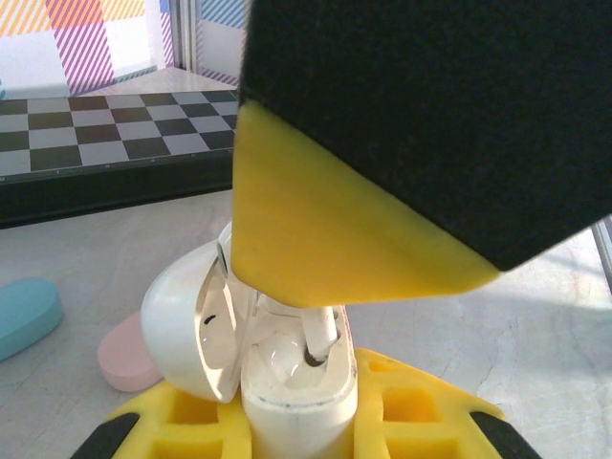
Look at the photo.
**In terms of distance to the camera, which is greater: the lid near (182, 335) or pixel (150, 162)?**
Pixel (150, 162).

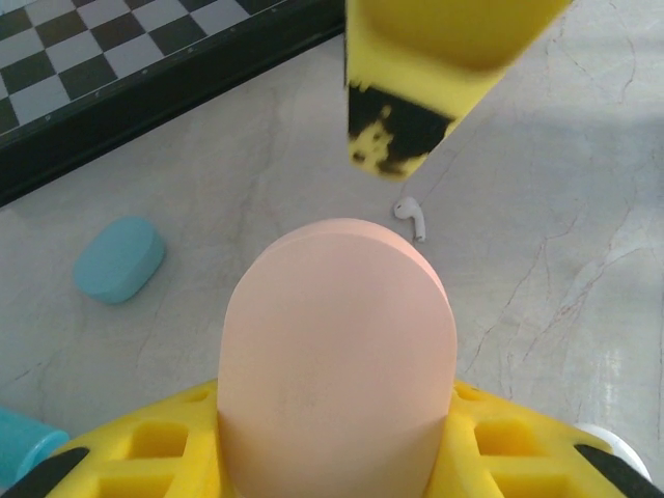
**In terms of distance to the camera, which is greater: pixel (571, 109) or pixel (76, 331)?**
Pixel (571, 109).

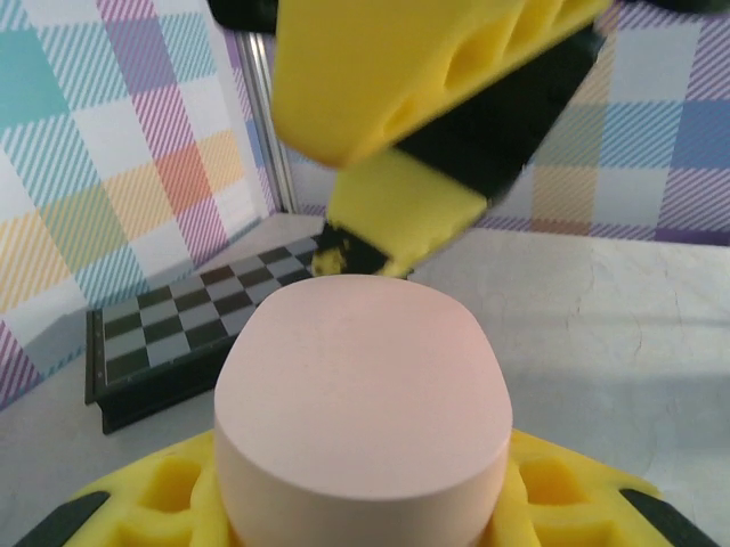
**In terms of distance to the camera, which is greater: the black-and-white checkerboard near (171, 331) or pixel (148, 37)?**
Pixel (148, 37).

